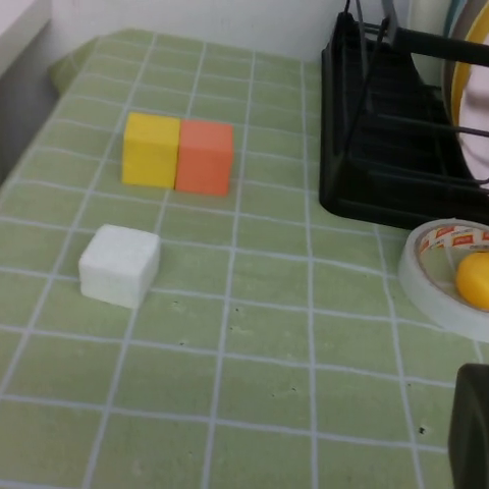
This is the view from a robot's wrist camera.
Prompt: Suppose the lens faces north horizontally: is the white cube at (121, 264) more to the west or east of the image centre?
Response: West.

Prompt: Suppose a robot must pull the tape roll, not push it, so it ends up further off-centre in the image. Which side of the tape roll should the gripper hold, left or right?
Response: Right.

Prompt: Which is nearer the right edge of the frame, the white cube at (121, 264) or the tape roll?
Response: The tape roll.

